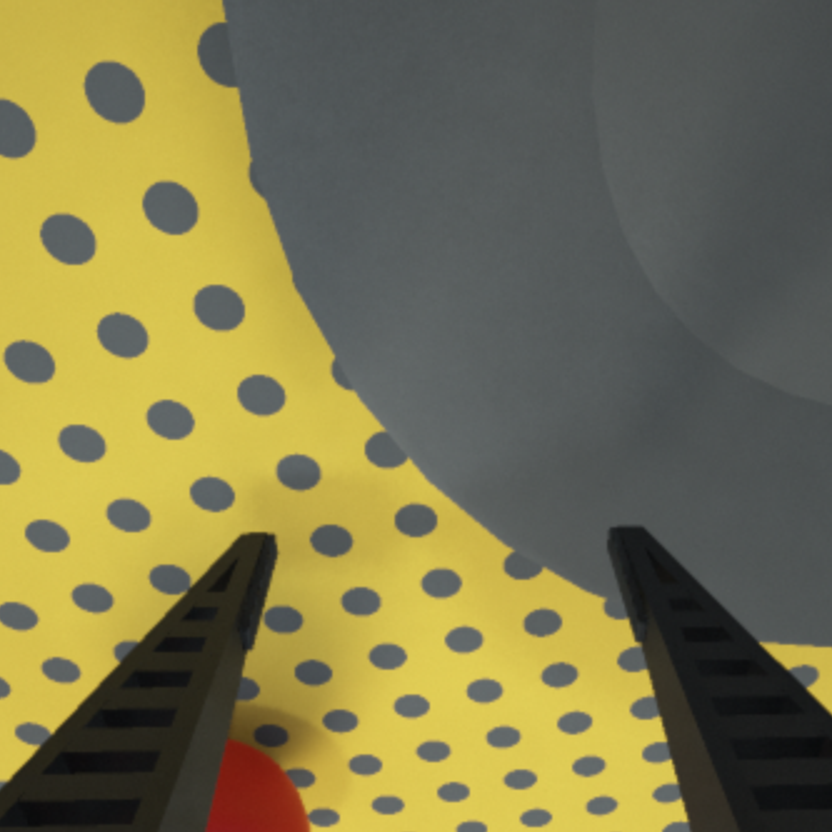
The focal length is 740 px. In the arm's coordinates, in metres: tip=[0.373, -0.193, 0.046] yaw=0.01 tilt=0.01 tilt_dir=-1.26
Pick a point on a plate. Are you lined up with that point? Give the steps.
Plate: at (700, 228)
Where the gripper would land: (441, 469)
Gap right in the picture ≈ 0.046 m
Gap up in the picture ≈ 0.054 m
Picture right, in the arm's axes = (cos(yaw), sin(yaw)) = (cos(0.01), sin(0.01)) = (1.000, 0.010)
Picture up, in the arm's axes = (-sin(yaw), cos(yaw)) = (-0.010, 1.000)
Move = gap right * picture right + gap up * picture up = 0.046 * (1.000, 0.010) + 0.054 * (-0.010, 1.000) = (0.045, 0.054) m
Target = tip + move = (0.373, -0.193) + (0.045, 0.054) = (0.418, -0.139) m
Length of the move = sqrt(0.045^2 + 0.054^2) = 0.070 m
Lined up (within 0.02 m)? 0.070 >= 0.02, so no
